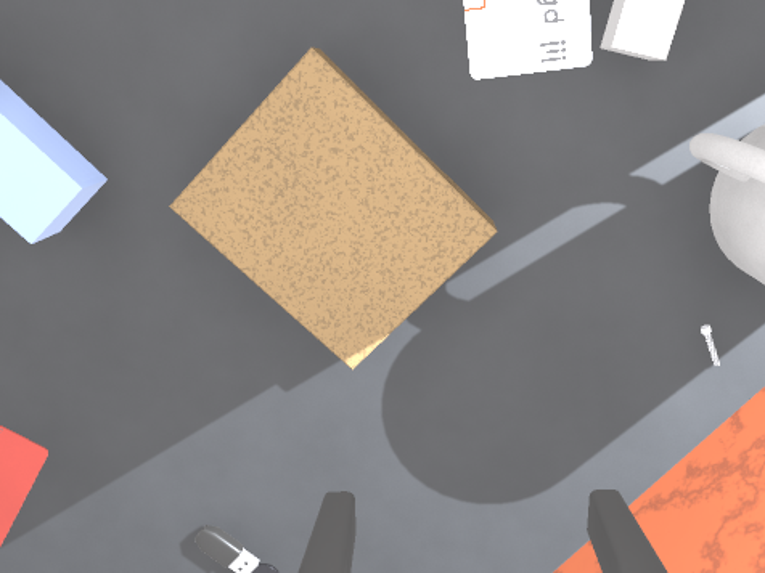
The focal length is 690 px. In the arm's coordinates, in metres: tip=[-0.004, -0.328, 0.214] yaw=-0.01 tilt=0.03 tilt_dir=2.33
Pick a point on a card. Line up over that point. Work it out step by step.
Card: pixel (526, 13)
Spot straight below the gripper: (446, 255)
Error right in the picture ≈ 0.035 m
Error up in the picture ≈ 0.103 m
Picture right, in the arm's axes = (cos(yaw), sin(yaw)) = (cos(-0.01), sin(-0.01)) = (1.000, -0.010)
Picture up, in the arm's axes = (-sin(yaw), cos(yaw)) = (0.010, 1.000)
Move = error right × picture right + error up × picture up = 0.035 × (1.000, -0.010) + 0.103 × (0.010, 1.000) = (0.036, 0.103) m
Target = tip + move = (-0.004, -0.328) + (0.036, 0.103) = (0.032, -0.225) m
Distance to move = √(0.036² + 0.103²) = 0.109 m
Lined up already (within 0.02 m)? 0.109 ≥ 0.02, so no
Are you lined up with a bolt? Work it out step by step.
Bolt: pixel (711, 345)
Spot straight below the gripper: (446, 255)
Error right in the picture ≈ 0.131 m
Error up in the picture ≈ -0.052 m
Picture right, in the arm's axes = (cos(yaw), sin(yaw)) = (cos(-0.01), sin(-0.01)) = (1.000, -0.010)
Picture up, in the arm's axes = (-sin(yaw), cos(yaw)) = (0.010, 1.000)
Move = error right × picture right + error up × picture up = 0.131 × (1.000, -0.010) + (-0.052) × (0.010, 1.000) = (0.130, -0.053) m
Target = tip + move = (-0.004, -0.328) + (0.130, -0.053) = (0.126, -0.381) m
Distance to move = √(0.130² + (-0.053)²) = 0.140 m
Lined up (within 0.02 m)? 0.140 ≥ 0.02, so no
